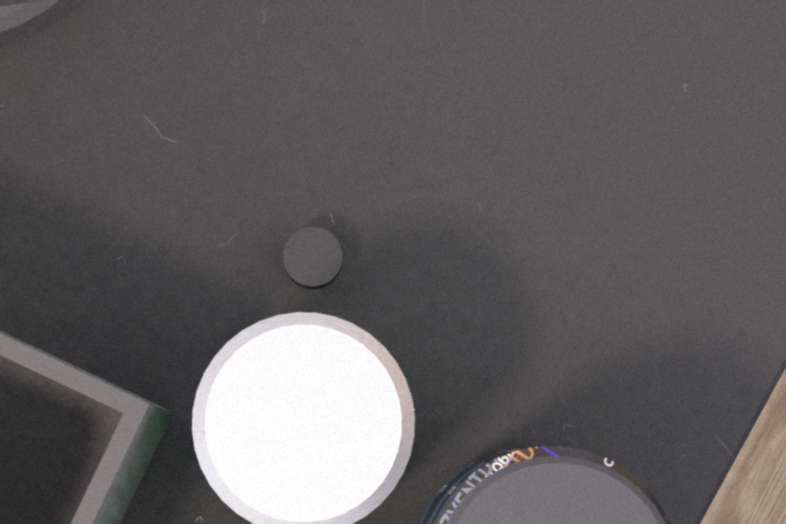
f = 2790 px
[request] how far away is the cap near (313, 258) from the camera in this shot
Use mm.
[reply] 930mm
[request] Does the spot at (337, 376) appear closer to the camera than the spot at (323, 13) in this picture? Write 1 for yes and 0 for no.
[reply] 1
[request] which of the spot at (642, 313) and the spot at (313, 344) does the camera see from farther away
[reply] the spot at (642, 313)
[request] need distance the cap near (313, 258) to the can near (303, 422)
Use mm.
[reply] 117mm
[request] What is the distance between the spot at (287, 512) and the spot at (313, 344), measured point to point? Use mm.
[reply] 50mm
